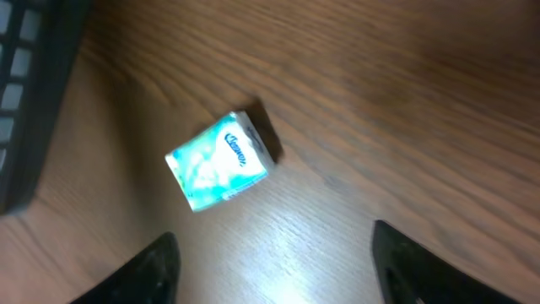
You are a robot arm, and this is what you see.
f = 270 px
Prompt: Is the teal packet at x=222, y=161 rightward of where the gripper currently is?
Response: no

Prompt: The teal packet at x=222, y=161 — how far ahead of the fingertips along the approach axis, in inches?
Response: 4.5 inches

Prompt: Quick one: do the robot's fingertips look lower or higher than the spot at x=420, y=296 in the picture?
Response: higher

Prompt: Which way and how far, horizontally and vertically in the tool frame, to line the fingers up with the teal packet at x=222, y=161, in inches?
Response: left 1.4 inches / down 0.9 inches

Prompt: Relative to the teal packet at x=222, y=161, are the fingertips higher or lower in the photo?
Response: lower

